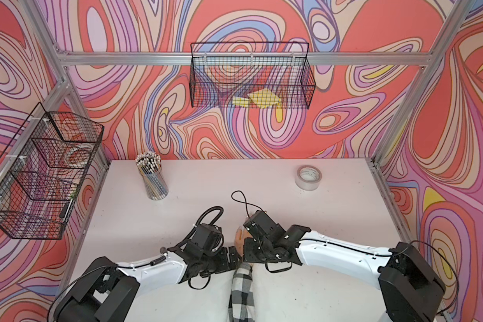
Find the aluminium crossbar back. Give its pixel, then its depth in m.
(64, 58), 0.895 m
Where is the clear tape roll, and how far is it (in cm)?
(308, 177), 116.2 cm
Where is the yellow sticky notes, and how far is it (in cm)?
(265, 98), 93.1 cm
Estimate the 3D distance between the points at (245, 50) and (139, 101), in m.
0.422
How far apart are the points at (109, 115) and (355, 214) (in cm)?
100.2
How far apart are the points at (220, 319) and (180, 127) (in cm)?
72.1
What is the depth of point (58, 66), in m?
0.905
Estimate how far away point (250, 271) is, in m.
0.880
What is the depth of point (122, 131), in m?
1.141
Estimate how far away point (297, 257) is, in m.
0.613
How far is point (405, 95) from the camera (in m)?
1.034
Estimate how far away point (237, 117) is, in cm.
111.3
